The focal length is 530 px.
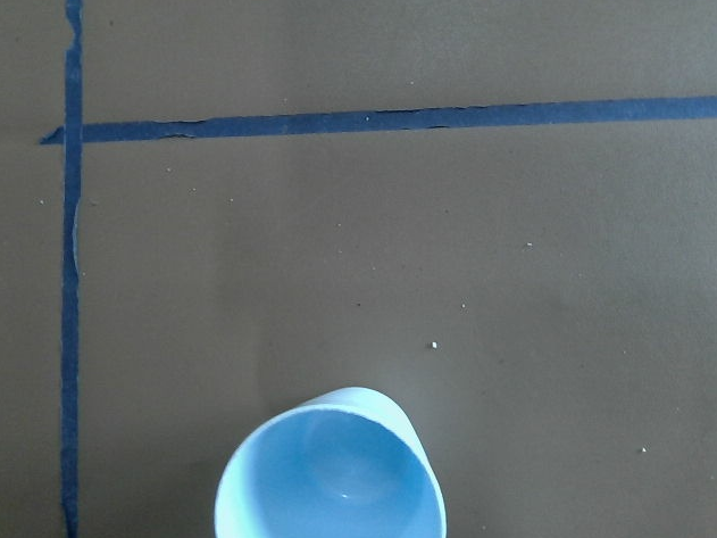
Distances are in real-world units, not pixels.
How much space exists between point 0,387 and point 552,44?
33.1cm

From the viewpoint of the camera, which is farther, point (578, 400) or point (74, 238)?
point (74, 238)

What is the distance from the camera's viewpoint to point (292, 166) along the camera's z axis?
0.863ft

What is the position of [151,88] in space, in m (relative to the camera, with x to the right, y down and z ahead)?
(-0.107, -0.093, 0.272)

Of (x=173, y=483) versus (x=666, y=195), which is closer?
(x=666, y=195)

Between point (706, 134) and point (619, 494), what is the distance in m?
0.171

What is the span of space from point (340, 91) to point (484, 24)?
76 millimetres

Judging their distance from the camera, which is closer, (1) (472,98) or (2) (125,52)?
(1) (472,98)

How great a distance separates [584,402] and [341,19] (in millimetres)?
219

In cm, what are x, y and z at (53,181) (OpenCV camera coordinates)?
(-16.1, -4.6, 27.7)

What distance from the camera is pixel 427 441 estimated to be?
0.834 ft

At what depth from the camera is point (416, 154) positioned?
0.256 meters

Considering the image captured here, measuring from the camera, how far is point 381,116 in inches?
10.16

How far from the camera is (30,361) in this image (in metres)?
0.278

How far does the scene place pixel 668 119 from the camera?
9.55 inches

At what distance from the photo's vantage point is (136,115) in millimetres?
273

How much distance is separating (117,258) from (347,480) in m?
0.162

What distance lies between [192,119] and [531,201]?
0.174 m

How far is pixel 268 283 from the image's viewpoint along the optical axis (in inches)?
10.39

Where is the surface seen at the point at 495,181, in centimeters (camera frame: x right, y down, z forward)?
(6.6, -4.2, 25.1)

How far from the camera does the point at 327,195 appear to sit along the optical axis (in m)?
0.261
